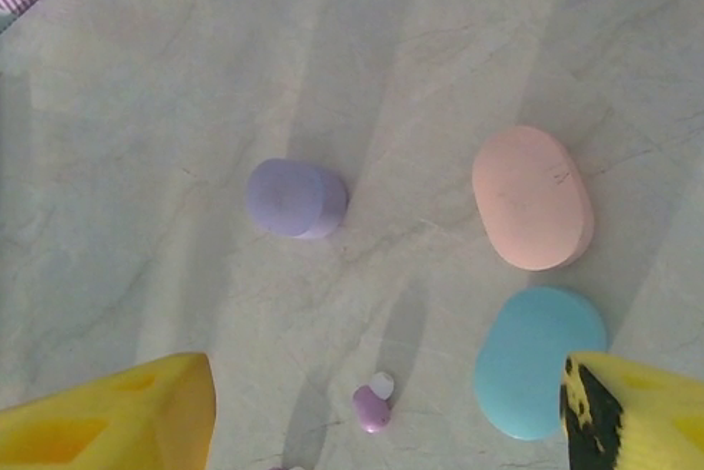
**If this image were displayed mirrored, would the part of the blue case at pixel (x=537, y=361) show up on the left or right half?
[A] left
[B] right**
[A] left

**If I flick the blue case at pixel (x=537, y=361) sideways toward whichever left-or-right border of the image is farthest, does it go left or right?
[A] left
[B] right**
[A] left

